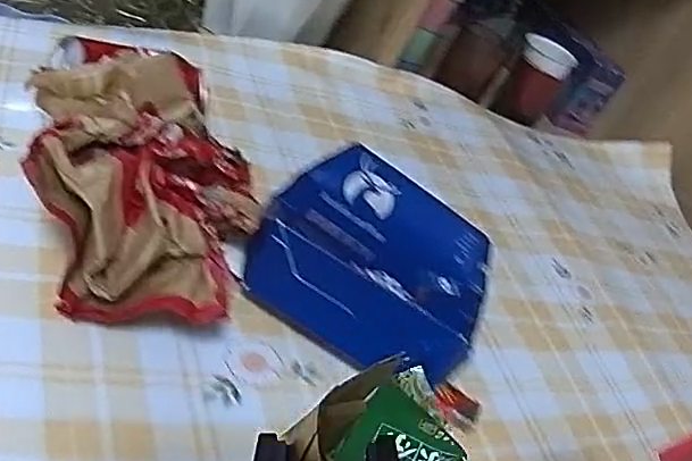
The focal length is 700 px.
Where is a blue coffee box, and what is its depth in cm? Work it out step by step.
Pixel: (424, 263)
Endpoints: (272, 199), (474, 333)
Apparent size = sqrt((474 - 272)^2 + (333 - 199)^2) = 242 px
True size ≈ 14.4 cm
Distance = focal length * true size / apparent size = 700 * 14.4 / 242 = 41.7 cm
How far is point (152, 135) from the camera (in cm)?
34.1
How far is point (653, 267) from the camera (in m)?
0.675
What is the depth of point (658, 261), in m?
0.692
